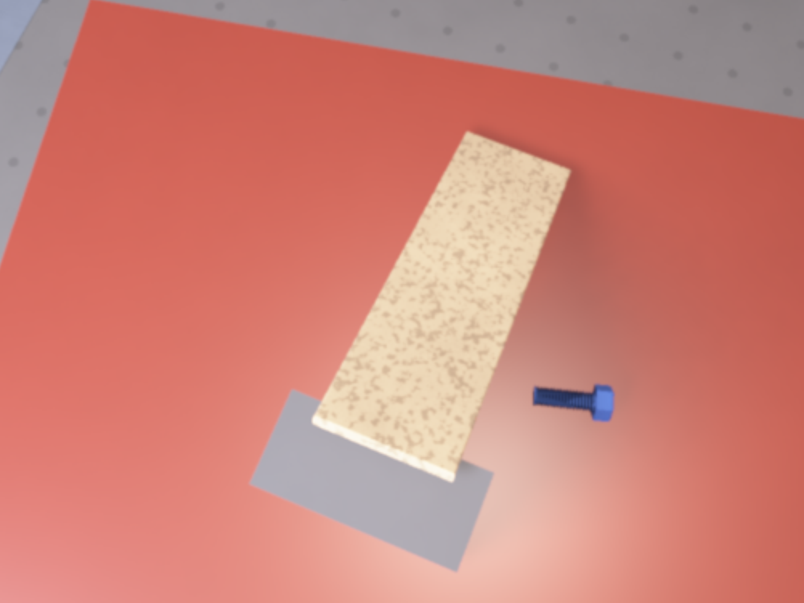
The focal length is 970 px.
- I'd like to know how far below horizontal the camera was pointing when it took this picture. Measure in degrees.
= 76
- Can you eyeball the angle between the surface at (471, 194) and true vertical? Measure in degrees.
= 62
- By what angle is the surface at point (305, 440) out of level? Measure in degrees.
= 0
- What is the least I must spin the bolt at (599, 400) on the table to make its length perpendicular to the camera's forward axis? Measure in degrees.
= 7
